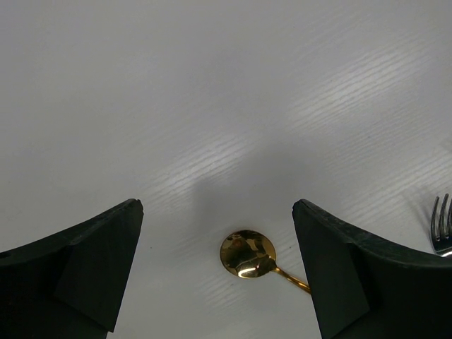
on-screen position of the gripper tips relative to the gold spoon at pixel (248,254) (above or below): Above.
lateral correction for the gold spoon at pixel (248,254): Right.
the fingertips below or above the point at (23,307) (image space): Above.
